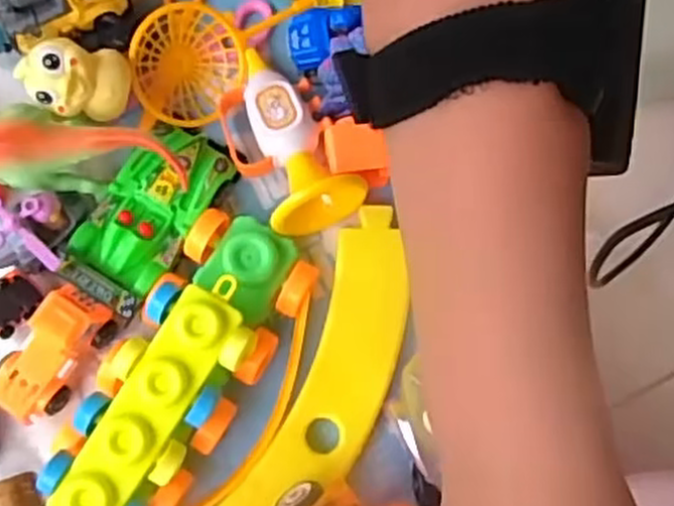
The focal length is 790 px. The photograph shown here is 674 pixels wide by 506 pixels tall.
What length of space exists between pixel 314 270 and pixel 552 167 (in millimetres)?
297

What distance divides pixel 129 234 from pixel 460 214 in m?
0.313

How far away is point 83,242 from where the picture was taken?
0.484 metres

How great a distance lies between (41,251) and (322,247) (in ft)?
0.567

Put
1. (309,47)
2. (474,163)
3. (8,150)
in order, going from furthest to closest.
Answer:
1. (309,47)
2. (8,150)
3. (474,163)

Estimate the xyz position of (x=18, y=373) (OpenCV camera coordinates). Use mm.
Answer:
(-191, 72, 468)

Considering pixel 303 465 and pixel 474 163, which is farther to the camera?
pixel 303 465

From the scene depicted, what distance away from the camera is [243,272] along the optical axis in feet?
1.569

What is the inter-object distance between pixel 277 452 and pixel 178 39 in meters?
0.271

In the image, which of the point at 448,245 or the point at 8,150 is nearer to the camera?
the point at 448,245

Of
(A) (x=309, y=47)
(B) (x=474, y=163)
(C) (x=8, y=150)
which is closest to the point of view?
(B) (x=474, y=163)

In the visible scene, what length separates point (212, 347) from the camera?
0.439 metres

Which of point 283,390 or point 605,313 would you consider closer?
point 283,390

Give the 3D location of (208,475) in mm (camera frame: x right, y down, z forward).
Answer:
(-79, 136, 482)

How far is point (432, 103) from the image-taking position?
0.206 meters

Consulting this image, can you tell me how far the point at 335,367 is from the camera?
1.586 feet

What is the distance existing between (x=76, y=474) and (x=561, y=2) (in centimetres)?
35.3

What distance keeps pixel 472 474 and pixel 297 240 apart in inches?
12.14

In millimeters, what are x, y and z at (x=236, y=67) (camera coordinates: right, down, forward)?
(-68, -125, 531)

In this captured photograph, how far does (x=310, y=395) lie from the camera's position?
0.480m

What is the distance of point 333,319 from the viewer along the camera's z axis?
489mm

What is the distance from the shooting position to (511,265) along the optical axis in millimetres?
208

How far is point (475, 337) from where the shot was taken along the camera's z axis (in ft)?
0.699
